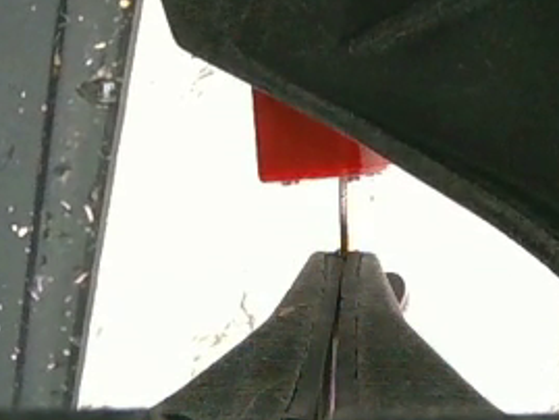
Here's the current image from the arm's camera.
Which one is more distant from the lens: the point at (345, 140) or the point at (312, 329)?
Answer:
When the point at (345, 140) and the point at (312, 329) are compared by camera distance, the farther is the point at (345, 140).
The point at (165, 217) — depth (inches)?
Answer:
The camera's distance to the point at (165, 217) comes out to 13.4 inches.
Please tell me the depth of the point at (424, 34) as seen from the camera. I need it in inches.
Answer:
Judging by eye, the point at (424, 34) is 4.1 inches from the camera.
how far away is the point at (235, 323) from the camera in this shot
I need it in inches.
Answer:
Along the camera's viewing axis, the point at (235, 323) is 14.5 inches out.
